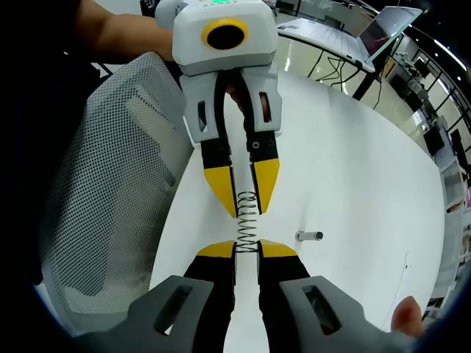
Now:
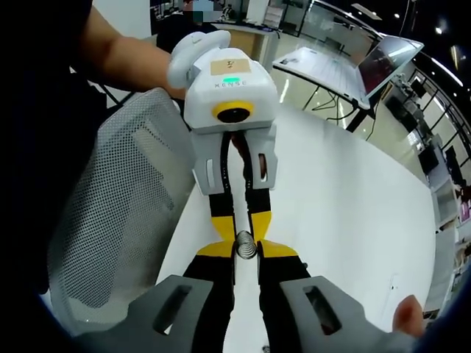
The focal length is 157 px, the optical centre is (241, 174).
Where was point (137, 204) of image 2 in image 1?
[129, 176]
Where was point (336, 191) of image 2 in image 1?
[347, 157]
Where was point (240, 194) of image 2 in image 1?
[243, 159]
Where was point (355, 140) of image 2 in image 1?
[362, 107]
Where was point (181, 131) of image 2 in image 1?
[176, 96]
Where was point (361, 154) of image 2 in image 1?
[369, 122]
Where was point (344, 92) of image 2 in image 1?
[346, 53]
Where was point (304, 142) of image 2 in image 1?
[309, 107]
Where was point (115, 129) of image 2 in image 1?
[103, 97]
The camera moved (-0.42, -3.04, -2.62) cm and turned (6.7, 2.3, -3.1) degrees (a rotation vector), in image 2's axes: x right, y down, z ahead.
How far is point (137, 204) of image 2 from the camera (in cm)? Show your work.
Match in image 1: (129, 176)
Lens distortion: too large to triangulate
Depth: about 19.5 cm
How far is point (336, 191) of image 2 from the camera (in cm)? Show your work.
Match in image 1: (347, 157)
Lens distortion: too large to triangulate
Depth: about 30.8 cm
